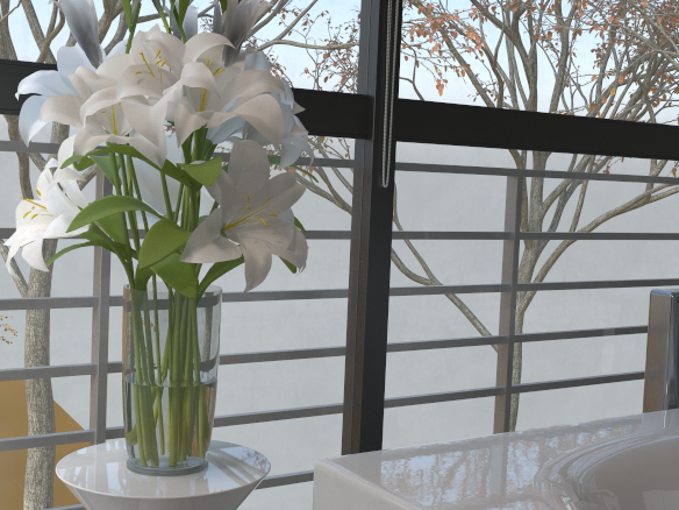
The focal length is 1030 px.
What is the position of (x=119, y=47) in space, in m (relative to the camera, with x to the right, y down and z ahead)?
(-0.32, -0.31, 1.53)

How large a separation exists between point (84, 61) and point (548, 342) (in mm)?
2515

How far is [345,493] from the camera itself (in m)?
1.42

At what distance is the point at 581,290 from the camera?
12.3ft

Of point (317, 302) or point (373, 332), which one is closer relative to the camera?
point (373, 332)

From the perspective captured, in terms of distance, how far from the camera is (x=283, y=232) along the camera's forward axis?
4.64 feet

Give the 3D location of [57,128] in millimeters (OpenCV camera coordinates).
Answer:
(-3795, -1703, 14078)

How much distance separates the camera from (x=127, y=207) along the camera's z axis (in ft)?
4.44

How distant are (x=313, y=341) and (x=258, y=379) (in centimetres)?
21

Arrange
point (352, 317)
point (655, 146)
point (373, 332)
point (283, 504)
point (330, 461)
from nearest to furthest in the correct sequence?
point (330, 461), point (373, 332), point (655, 146), point (283, 504), point (352, 317)

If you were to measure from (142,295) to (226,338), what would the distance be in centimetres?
198

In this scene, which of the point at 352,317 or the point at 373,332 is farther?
the point at 352,317

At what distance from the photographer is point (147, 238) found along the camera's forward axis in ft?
4.24

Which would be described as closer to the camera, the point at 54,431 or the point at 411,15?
the point at 411,15

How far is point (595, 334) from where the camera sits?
5172 millimetres

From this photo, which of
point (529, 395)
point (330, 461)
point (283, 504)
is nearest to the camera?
point (330, 461)

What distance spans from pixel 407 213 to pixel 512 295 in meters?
1.68

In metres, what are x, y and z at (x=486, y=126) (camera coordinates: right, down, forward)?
(0.34, -0.30, 2.37)

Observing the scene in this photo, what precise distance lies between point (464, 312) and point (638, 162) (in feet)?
43.3

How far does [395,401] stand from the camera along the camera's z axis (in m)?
4.87

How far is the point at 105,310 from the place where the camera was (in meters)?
5.11

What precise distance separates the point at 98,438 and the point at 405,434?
6.82 feet

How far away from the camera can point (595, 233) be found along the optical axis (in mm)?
5178
